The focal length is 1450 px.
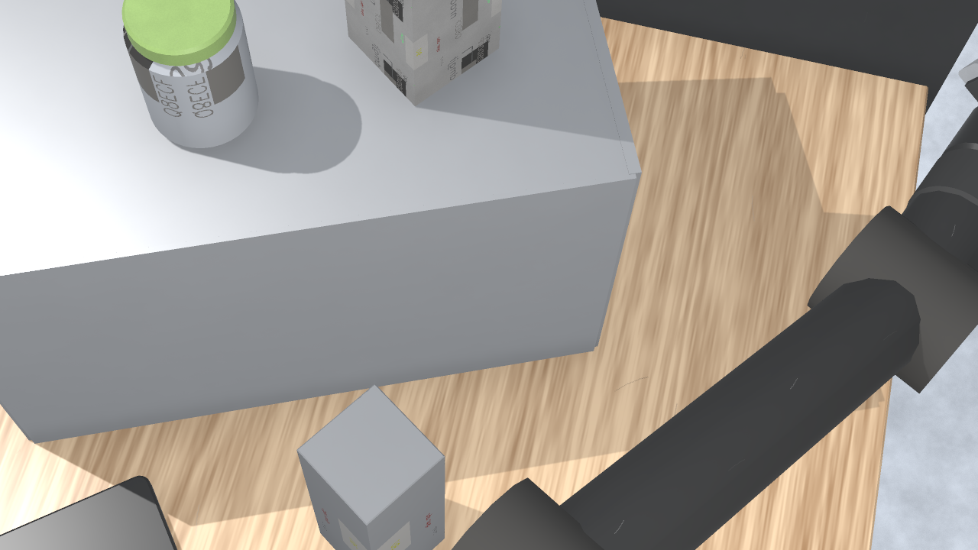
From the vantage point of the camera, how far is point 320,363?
1.106 metres

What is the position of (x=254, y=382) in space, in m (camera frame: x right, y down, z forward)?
(-0.180, 0.083, 1.114)

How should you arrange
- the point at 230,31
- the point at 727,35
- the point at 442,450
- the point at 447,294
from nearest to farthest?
1. the point at 230,31
2. the point at 447,294
3. the point at 442,450
4. the point at 727,35

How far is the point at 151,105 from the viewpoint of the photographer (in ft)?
2.930

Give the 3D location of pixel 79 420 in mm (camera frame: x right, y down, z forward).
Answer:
(-317, 112, 1117)

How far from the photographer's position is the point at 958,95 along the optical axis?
88.06 inches

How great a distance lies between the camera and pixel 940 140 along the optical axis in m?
2.201

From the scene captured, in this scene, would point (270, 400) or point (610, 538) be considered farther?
point (270, 400)

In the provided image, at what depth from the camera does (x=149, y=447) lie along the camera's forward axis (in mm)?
1144

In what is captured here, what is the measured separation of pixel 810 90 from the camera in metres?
1.306

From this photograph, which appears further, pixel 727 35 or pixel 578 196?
pixel 727 35

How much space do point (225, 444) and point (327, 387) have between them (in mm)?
92

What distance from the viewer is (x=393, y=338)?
1.087 metres

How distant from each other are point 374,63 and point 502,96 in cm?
8.8

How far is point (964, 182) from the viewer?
0.917 metres

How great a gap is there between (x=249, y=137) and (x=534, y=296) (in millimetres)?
253

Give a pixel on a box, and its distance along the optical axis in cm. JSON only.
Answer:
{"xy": [375, 479], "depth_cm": 92.7}

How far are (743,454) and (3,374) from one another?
53.8cm
